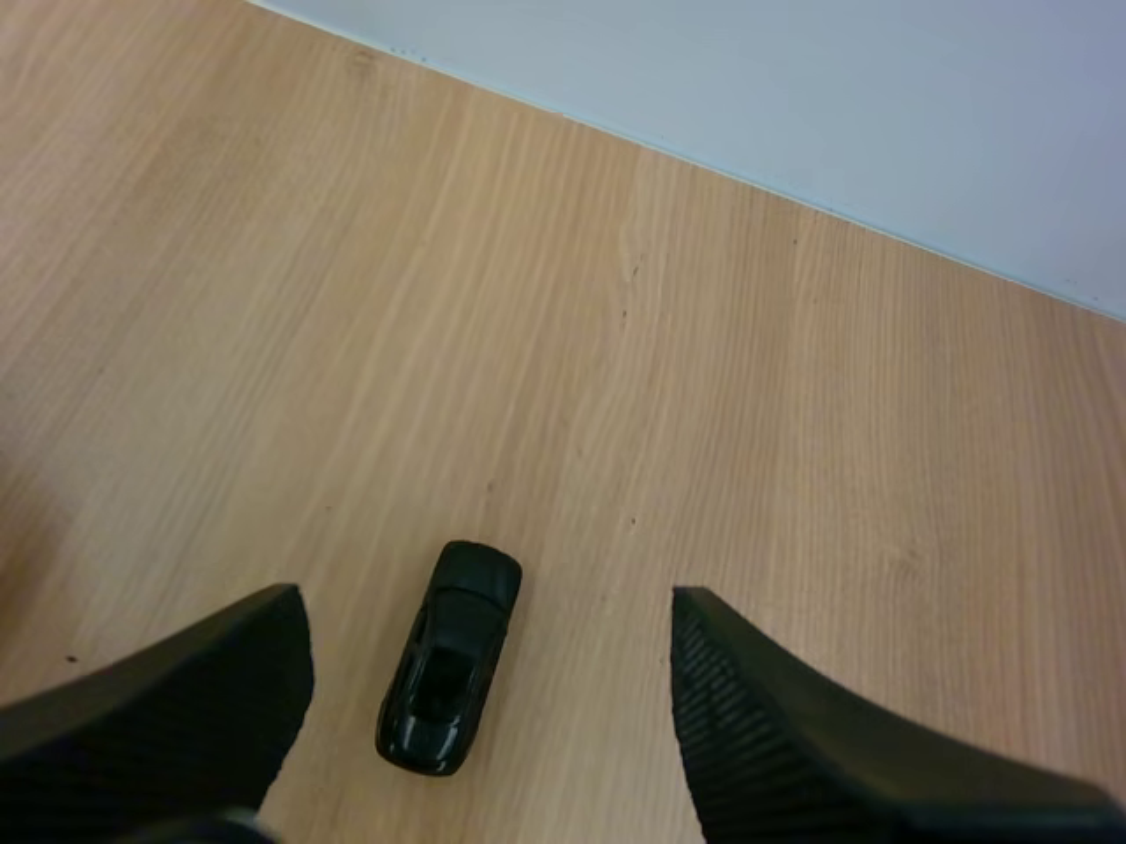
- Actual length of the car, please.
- 6.6 centimetres
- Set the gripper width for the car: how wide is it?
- 2.6 centimetres
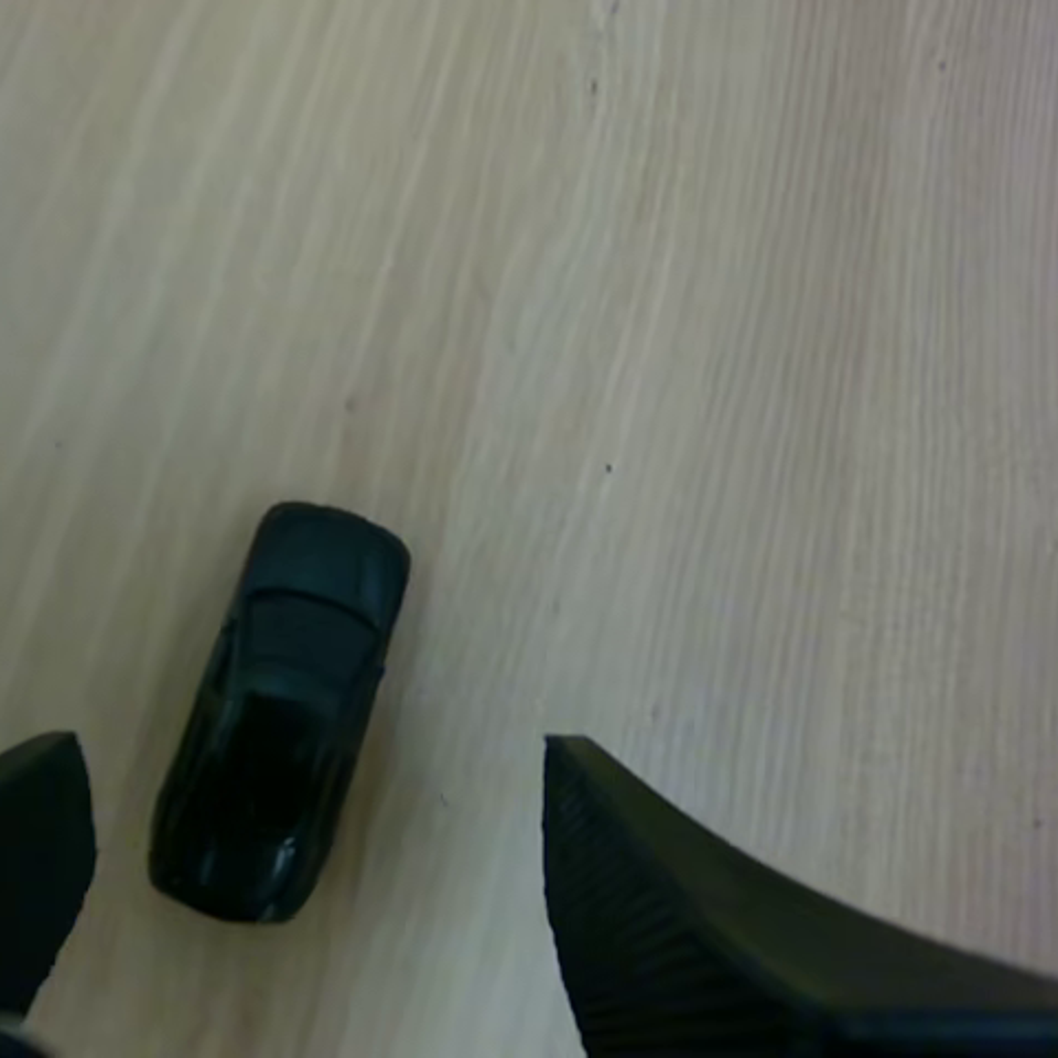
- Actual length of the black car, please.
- 6.6 centimetres
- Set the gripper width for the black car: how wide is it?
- 2.7 centimetres
